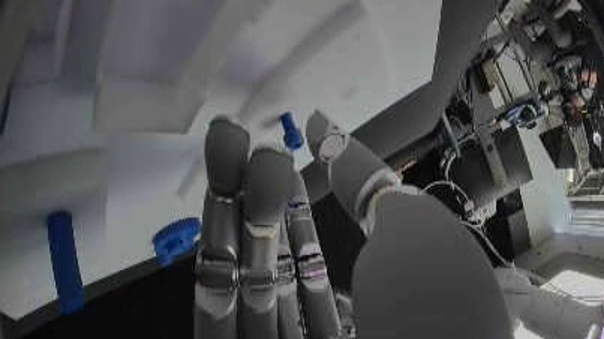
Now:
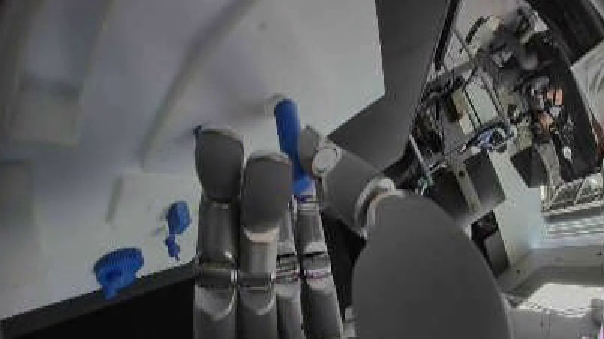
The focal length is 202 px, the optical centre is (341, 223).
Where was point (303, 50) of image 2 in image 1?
[379, 47]
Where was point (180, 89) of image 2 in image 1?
[277, 76]
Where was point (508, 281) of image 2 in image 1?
[530, 261]
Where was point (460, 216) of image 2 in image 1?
[485, 192]
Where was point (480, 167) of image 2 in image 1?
[508, 142]
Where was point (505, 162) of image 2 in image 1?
[535, 140]
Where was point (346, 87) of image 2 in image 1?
[403, 74]
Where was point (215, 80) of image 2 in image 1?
[307, 69]
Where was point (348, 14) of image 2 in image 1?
[418, 20]
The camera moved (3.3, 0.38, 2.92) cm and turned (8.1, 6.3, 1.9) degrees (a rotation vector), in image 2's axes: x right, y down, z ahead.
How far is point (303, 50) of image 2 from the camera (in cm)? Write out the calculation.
Match in image 1: (379, 47)
Lens distortion: too large to triangulate
Estimated depth: about 10.6 cm
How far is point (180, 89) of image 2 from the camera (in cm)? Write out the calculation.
Match in image 1: (277, 76)
Lens distortion: too large to triangulate
Estimated depth: about 7.5 cm
